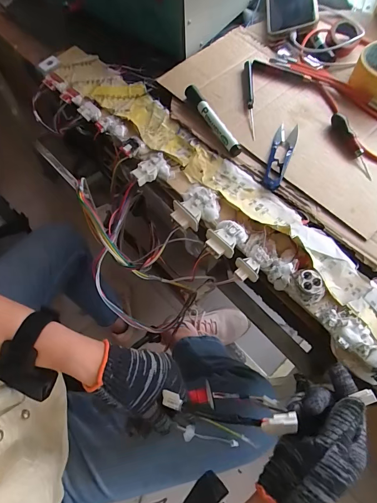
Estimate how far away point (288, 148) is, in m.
0.42
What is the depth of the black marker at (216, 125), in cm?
44.6
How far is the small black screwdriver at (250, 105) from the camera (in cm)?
47.2
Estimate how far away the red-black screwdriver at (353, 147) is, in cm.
43.9
